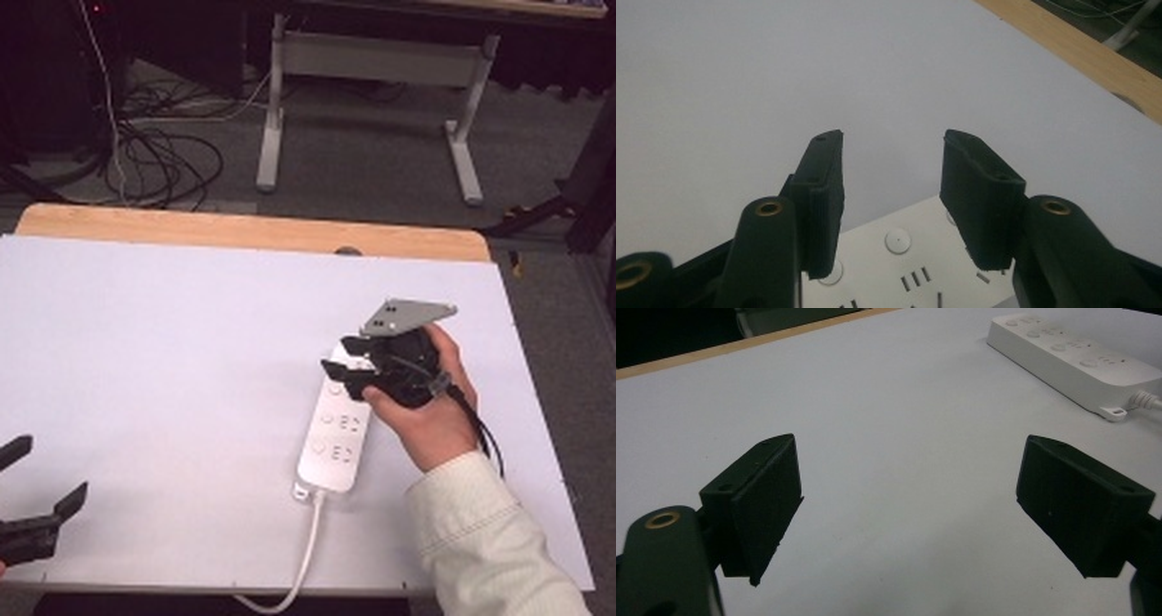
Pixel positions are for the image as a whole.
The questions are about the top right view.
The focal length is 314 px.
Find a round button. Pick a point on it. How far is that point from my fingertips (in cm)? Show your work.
Where the fingertips would meet: at (884, 153), depth ≈ 11.2 cm
Round button: at (898, 240), depth ≈ 17.9 cm
Ahead = object depth - fingertip depth = 17.9 - 11.2 = 6.7 cm
Right of the fingertips ≈ 1.3 cm
Down from the fingertips ≈ 5.4 cm
Distance = √(ahead² + right² + down²) = √(6.7² + 1.3² + 5.4²) = 8.7 cm
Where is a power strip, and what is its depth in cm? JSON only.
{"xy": [908, 258], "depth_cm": 17.5}
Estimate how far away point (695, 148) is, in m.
0.24
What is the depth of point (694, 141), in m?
0.24
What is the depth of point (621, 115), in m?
0.25
